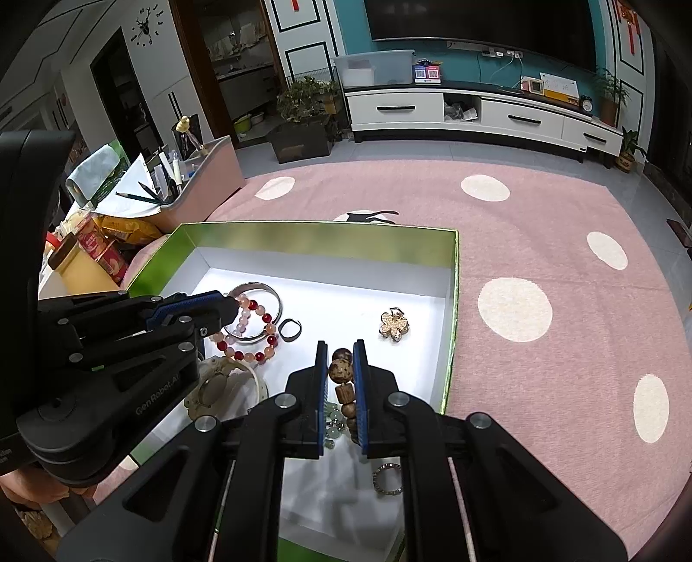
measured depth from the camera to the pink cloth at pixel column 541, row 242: 23.4 cm
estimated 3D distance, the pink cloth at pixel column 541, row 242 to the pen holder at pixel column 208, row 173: 48.5 cm
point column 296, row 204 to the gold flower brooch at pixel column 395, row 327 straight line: 24.7 cm
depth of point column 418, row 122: 140.4 cm
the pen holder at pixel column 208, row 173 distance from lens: 37.6 cm
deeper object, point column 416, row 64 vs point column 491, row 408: Point column 416, row 64
